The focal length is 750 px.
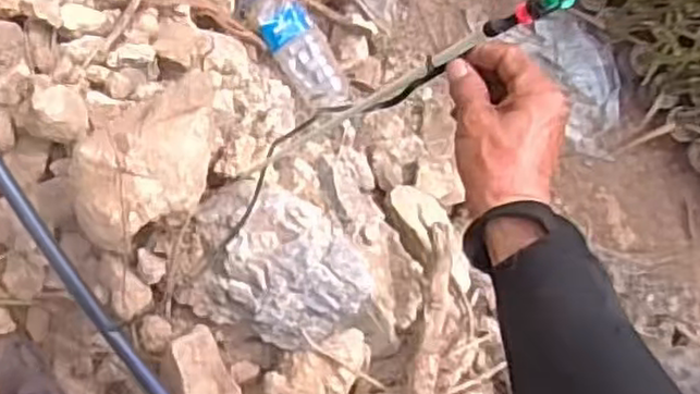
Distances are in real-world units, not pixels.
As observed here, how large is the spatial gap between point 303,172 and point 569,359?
846mm

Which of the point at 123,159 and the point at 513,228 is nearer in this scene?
the point at 513,228

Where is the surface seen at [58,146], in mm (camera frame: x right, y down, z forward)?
(-429, -74, 1044)

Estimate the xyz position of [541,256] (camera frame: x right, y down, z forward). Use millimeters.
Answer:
(107, 33, 452)

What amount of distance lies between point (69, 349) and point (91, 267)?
0.202 m

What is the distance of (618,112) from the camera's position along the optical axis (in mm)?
2586

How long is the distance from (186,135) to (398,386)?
484 millimetres

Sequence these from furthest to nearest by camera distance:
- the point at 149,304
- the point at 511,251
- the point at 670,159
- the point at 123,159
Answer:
the point at 670,159 → the point at 149,304 → the point at 123,159 → the point at 511,251

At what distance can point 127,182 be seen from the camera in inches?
36.92

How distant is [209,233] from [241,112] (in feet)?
0.732

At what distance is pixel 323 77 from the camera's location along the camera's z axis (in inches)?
58.27

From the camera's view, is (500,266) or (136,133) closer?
(500,266)

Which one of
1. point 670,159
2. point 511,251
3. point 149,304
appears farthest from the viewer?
point 670,159

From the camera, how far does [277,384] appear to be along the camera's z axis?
1119mm

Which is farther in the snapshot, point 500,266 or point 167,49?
point 167,49

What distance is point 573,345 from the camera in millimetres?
426

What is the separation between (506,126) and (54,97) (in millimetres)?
692

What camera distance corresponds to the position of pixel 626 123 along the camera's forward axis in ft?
8.473

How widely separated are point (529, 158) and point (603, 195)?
2.135 metres

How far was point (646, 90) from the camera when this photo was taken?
8.337 feet

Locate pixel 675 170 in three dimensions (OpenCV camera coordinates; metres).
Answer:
(1.043, -0.093, 2.620)

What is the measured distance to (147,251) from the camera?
1.050m

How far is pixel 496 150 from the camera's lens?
491 mm
